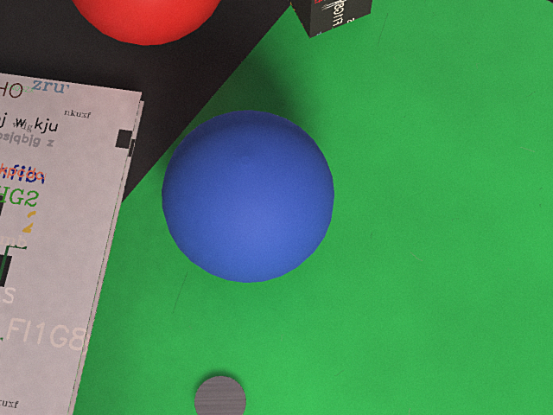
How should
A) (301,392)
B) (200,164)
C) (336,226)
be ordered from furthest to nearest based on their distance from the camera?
1. (336,226)
2. (301,392)
3. (200,164)

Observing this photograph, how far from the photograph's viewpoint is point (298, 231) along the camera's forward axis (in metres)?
0.359

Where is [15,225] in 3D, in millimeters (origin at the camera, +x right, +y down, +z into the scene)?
(-107, 7, 404)

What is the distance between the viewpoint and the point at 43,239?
1.318 ft

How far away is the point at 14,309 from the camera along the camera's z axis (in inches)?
15.39

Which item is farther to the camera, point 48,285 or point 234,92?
point 234,92

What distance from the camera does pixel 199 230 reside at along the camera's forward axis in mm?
357

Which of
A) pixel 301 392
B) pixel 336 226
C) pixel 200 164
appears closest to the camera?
pixel 200 164

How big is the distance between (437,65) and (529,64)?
0.135 feet

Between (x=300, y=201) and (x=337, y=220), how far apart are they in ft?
0.203

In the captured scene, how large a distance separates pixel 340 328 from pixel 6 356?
132mm

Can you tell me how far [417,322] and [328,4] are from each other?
0.141m

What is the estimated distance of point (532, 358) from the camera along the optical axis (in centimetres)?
39.3

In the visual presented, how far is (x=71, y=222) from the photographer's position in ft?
1.327

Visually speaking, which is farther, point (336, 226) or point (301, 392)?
point (336, 226)

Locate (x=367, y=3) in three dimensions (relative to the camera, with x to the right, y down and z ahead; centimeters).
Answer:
(4.1, -9.1, 44.2)

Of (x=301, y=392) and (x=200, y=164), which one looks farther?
(x=301, y=392)

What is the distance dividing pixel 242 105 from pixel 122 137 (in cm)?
5.5

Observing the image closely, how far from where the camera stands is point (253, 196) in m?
0.350

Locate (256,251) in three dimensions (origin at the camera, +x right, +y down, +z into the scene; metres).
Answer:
(-0.007, 0.016, 0.356)

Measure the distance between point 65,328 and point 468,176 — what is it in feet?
0.588

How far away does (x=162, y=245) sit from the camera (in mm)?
411

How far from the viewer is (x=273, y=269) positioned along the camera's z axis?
1.202 ft
